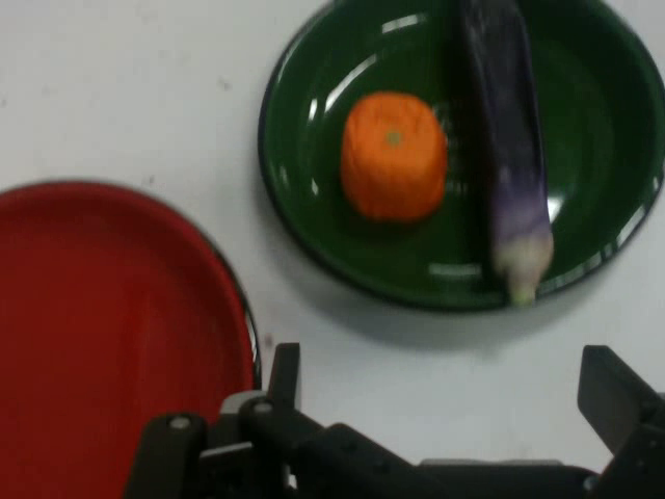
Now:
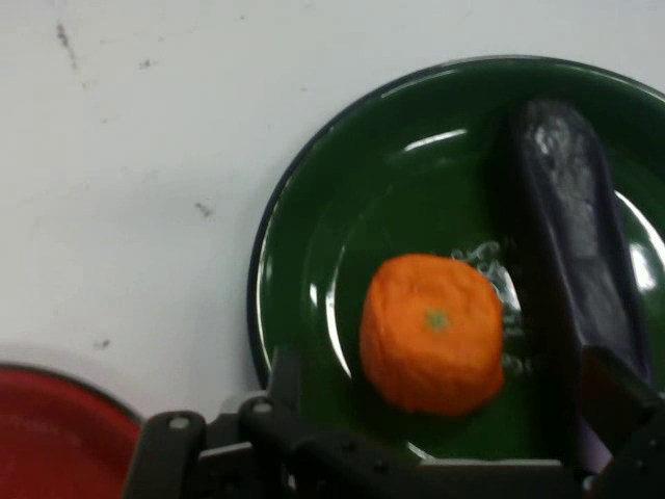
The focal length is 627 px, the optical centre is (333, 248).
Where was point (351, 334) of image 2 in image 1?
[335, 165]
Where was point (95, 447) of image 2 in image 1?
[145, 236]
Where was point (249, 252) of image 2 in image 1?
[259, 112]
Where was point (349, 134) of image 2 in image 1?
[337, 18]
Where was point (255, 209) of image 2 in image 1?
[263, 81]
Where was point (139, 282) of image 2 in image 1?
[175, 133]
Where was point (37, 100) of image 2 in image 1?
[92, 0]
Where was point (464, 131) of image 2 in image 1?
[427, 17]
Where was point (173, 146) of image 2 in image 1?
[199, 34]
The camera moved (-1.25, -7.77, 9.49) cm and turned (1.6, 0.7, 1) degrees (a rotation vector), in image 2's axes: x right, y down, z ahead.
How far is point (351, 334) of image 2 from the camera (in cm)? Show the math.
Match in image 1: (335, 165)
Lens distortion: small
Corrected for the turn = (335, 165) rotated by (-1.6, -0.7, -1) degrees = (326, 183)
Shift in y = 183 − 334 = -151 px
Pixels from centre = 183 − 248 = -65 px
Depth = (focal length × move down − pixels from centre × move ahead) / shift = (627 × (-7.77) − (-65) × 9.49) / (-151) = (-4871.79 − (-616.85)) / (-151) = -4254.94 / (-151) = 28.2 cm
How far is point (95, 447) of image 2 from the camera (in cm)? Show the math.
Match in image 1: (145, 236)
Lens distortion: small
Corrected for the turn = (145, 236) rotated by (-1.6, -0.7, -1) degrees = (137, 257)
Shift in y = 257 − 447 = -190 px
Pixels from centre = 257 − 248 = 9 px
Depth = (focal length × move down − pixels from centre × move ahead) / shift = (627 × (-7.77) − 9 × 9.49) / (-190) = (-4871.79 − 85.41) / (-190) = -4957.2 / (-190) = 26.1 cm
